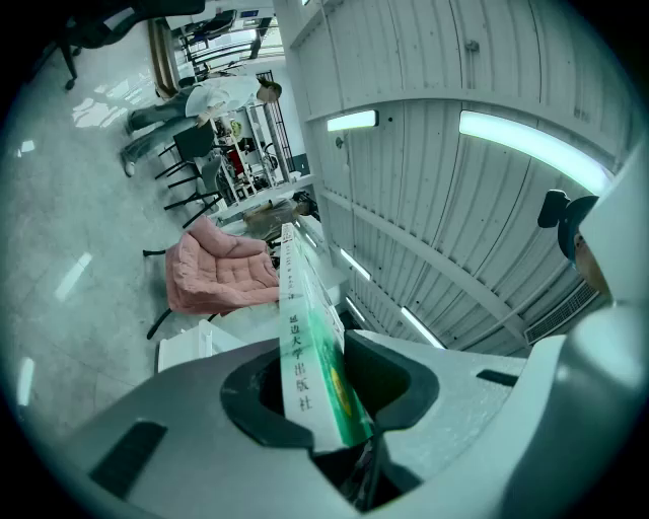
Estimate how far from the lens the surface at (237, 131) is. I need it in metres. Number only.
2.16

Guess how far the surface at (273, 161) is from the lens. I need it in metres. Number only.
2.77

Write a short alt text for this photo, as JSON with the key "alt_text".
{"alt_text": "Fisheye view of a gripper holding a white and green box in a large room with a pink chair"}

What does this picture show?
A sideways fisheye view shows a gripper holding a white and green box with printed characters, with a pink chair, people and a ribbed ceiling with bright lights beyond it.

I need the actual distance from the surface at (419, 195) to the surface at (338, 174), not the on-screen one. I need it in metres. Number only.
2.01

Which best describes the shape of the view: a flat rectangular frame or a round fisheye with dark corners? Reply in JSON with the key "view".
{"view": "round fisheye with dark corners"}

